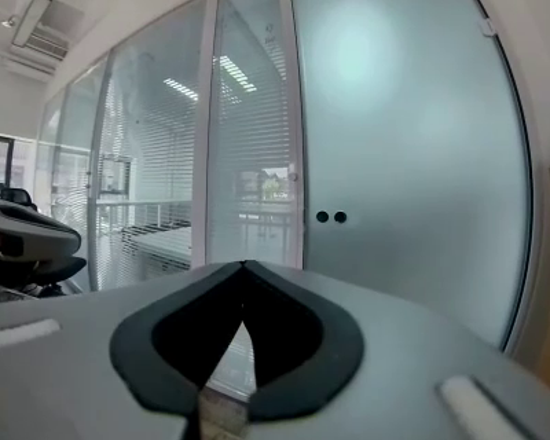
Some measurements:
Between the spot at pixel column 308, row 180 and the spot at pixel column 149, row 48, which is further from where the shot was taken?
the spot at pixel column 149, row 48
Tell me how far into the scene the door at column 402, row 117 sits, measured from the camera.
23.3 inches
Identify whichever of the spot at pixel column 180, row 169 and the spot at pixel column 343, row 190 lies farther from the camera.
the spot at pixel column 180, row 169
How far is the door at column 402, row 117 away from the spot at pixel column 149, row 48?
57.2 inches
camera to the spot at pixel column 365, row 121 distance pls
25.0 inches
